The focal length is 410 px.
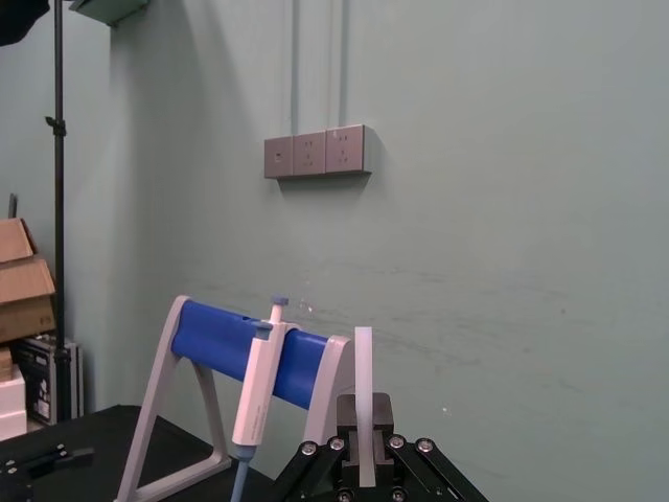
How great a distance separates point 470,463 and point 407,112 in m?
0.631

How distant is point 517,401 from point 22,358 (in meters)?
1.746

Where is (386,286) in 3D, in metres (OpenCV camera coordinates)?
(0.091, 0.054, 0.789)

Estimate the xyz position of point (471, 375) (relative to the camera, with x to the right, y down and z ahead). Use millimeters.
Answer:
(227, 202, 699)

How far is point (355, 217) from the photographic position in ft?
2.693

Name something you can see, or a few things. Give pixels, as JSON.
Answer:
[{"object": "stirring rod", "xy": [365, 402]}]

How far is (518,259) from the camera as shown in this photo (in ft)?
2.129

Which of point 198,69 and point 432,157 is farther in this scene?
point 198,69

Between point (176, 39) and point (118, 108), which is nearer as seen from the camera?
point (176, 39)

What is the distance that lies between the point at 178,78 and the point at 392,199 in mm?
772

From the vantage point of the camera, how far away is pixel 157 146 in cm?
121.8

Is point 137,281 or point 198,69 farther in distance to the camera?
point 137,281

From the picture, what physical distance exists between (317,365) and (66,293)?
64.57 inches

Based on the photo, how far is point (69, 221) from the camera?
1589 millimetres

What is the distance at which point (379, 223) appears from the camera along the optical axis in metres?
0.791

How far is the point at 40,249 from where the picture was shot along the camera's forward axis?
5.917 feet

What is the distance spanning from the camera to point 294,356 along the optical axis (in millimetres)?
411

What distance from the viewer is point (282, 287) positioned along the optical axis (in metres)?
0.944
